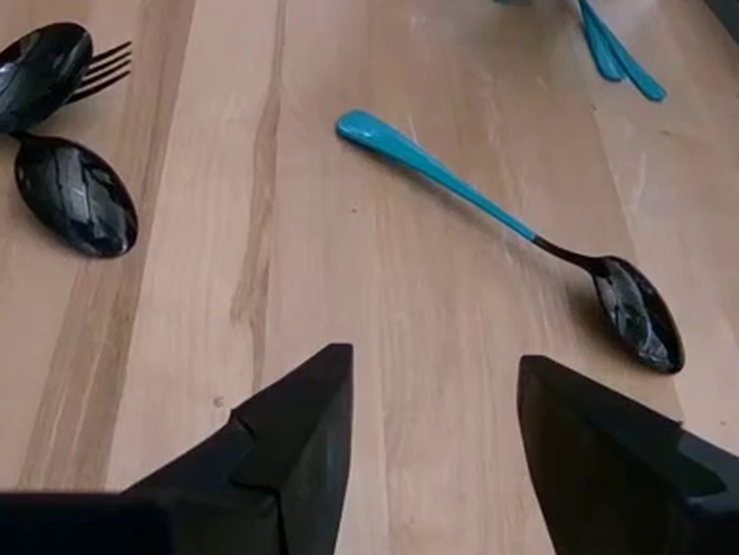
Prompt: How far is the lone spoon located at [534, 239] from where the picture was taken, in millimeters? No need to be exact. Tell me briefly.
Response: Roughly 289 mm from the viewpoint.

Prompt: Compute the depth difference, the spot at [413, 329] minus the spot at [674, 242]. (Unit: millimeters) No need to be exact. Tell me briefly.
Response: Roughly -72 mm.

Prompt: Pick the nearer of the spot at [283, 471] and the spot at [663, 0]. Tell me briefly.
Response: Should be the spot at [283, 471].

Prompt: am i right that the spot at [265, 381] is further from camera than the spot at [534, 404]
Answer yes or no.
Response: Yes.

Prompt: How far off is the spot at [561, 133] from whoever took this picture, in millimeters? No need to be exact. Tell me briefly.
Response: 348 mm.

